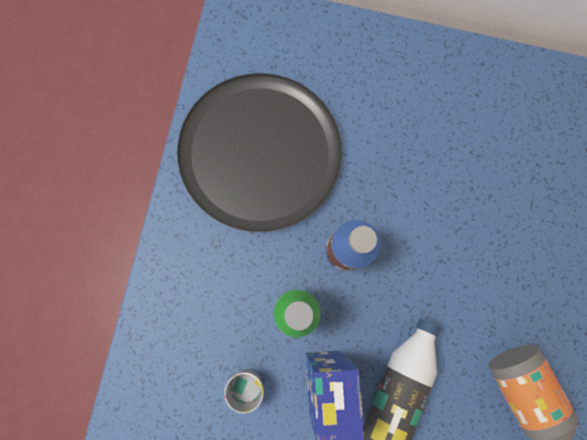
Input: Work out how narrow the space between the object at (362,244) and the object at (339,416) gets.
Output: 11.0 cm
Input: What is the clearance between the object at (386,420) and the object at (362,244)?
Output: 10.5 cm
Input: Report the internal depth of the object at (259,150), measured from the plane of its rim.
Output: 1.3 cm
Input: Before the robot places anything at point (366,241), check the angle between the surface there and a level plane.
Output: 0 degrees
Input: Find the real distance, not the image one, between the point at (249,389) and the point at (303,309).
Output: 20.0 cm
